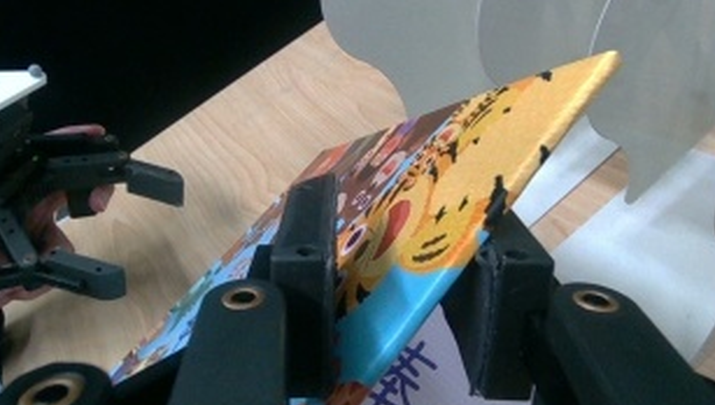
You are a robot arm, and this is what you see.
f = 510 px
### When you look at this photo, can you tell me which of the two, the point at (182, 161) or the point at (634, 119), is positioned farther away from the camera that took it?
the point at (182, 161)

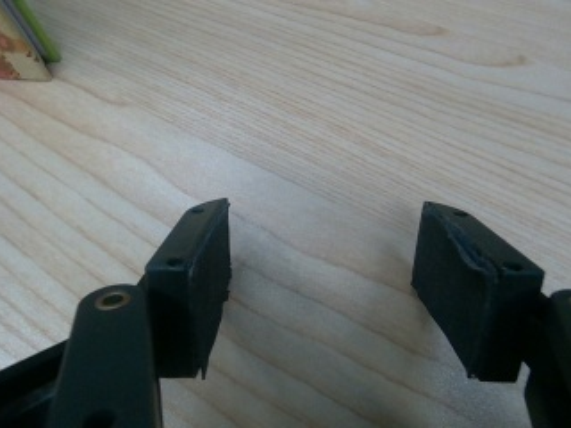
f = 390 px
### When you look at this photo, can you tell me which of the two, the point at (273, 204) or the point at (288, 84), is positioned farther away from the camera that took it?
the point at (288, 84)

